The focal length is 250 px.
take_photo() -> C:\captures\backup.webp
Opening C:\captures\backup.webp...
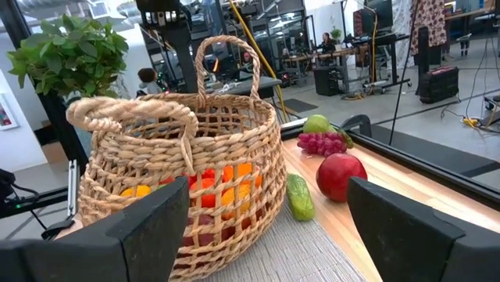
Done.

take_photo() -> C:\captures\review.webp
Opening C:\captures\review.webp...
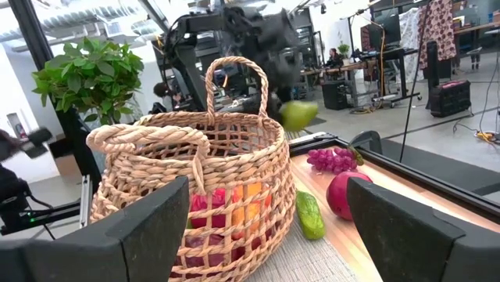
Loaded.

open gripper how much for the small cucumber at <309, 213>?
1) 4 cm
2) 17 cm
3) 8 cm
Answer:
1
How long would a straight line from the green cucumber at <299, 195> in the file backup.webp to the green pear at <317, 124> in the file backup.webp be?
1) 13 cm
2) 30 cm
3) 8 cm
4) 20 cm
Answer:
2
